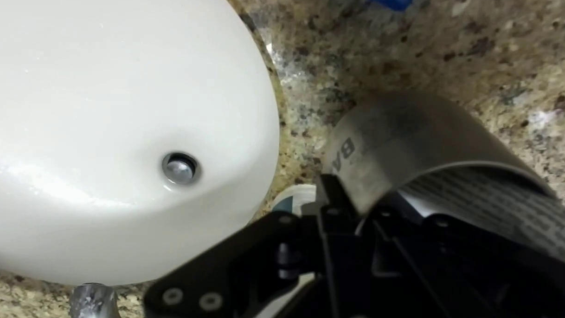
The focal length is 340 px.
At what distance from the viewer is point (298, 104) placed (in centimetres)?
24.2

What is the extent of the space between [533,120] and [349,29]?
0.146 m

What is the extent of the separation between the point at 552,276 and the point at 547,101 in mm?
184

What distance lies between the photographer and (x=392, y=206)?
14.0 cm

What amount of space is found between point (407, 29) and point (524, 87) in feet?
0.296

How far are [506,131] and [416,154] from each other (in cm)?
15.4

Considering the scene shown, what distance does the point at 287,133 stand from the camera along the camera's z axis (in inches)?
10.05

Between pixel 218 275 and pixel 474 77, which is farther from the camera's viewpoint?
pixel 474 77

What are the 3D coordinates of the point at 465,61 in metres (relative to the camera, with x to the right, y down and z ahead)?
(0.118, -0.062, 0.219)

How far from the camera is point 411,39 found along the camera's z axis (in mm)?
214

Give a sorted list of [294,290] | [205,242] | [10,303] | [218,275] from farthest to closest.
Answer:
[10,303] > [205,242] > [294,290] > [218,275]

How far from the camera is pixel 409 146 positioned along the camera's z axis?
0.455ft

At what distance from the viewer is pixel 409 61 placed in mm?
221

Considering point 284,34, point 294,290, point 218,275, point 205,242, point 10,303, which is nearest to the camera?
point 218,275

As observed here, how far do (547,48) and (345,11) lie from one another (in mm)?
127

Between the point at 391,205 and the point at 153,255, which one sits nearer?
the point at 391,205

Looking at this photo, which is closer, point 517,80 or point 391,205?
point 391,205

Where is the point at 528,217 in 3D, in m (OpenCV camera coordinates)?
(0.090, 0.022, 0.125)

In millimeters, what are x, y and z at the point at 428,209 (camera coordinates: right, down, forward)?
(61, 21, 143)

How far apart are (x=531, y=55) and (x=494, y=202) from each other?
0.136 m

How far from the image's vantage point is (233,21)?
8.59 inches

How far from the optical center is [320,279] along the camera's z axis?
96 mm

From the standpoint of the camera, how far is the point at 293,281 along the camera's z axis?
0.124 meters
